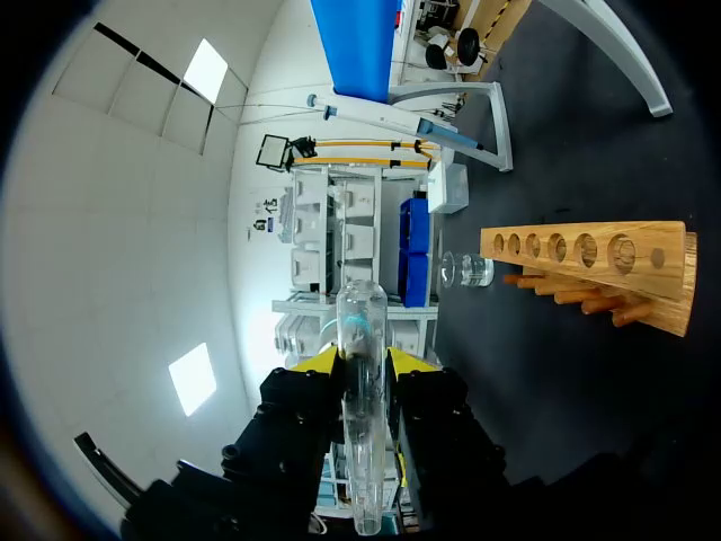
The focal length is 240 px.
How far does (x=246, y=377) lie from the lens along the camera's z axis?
261.3cm

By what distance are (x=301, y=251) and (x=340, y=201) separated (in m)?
0.516

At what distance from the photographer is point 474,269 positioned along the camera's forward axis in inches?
14.74

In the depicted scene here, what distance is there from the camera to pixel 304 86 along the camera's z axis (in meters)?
2.212

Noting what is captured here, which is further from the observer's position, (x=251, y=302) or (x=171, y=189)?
(x=251, y=302)

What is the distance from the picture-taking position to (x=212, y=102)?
1.646 metres

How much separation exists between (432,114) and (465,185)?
7.343 ft

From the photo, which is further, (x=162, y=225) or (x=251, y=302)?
(x=251, y=302)

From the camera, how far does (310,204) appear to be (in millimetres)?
1866

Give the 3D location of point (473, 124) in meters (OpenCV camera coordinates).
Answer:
(0.234, -0.298, 0.411)

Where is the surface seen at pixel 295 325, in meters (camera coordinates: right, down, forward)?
(-0.631, 0.562, 2.044)

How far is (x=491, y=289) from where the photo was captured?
381 millimetres

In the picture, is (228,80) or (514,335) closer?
(514,335)

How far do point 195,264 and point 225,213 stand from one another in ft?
2.452

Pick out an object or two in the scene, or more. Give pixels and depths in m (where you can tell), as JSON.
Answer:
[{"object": "small glass beaker", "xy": [468, 272]}, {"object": "blue-topped stand", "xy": [355, 46]}, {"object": "test tube", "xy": [363, 452], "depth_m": 0.113}]

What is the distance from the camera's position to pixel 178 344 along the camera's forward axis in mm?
1565

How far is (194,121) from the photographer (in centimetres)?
150.1

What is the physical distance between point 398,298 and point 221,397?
238.6cm
